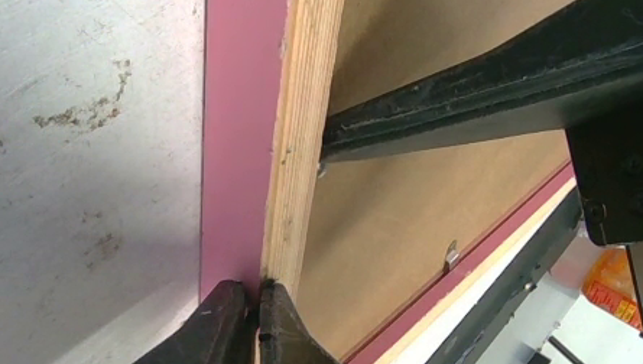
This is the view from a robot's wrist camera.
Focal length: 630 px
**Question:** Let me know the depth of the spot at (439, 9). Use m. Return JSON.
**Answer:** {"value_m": 0.182}

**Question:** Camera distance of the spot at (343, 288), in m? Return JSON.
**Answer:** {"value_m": 0.214}

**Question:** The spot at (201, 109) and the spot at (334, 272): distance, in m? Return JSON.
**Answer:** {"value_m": 0.089}

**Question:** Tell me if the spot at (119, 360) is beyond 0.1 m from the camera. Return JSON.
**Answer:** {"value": true}

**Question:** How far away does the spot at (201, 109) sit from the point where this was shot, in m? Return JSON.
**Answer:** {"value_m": 0.130}

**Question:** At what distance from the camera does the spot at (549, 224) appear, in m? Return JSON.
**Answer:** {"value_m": 0.513}

